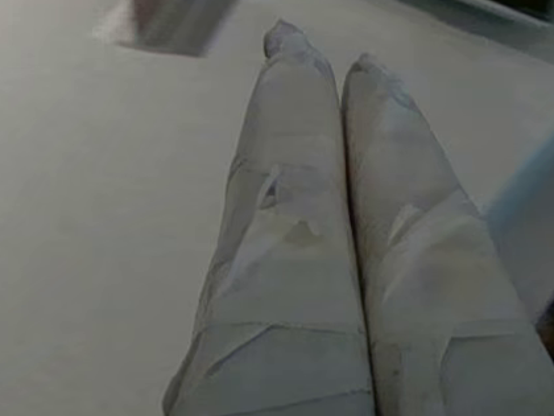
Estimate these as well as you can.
Point 145,181 vs point 46,341: is the first one farther from the camera?
Options: No | Yes
Yes
Point 476,161 is how far from the camera?
Options: 32.1 cm | 17.7 cm | 57.9 cm | 104.6 cm
57.9 cm
In this picture, how far from the camera is point 538,70?
Options: 97.5 cm | 65.2 cm
65.2 cm
What depth would a depth sensor at the camera report for point 536,17?
Options: 105.0 cm | 175.1 cm | 37.8 cm | 63.0 cm
63.0 cm
